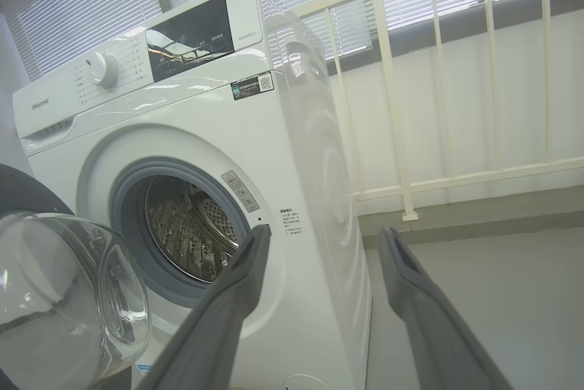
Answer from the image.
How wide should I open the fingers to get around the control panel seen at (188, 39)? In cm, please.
It measures about 7.9 cm.
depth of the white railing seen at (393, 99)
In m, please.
Around 1.167 m.
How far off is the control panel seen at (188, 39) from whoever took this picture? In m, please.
That's 0.401 m.
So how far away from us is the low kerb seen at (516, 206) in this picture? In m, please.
1.180 m from the camera.
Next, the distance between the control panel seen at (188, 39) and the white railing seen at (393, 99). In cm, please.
Around 95.5 cm.
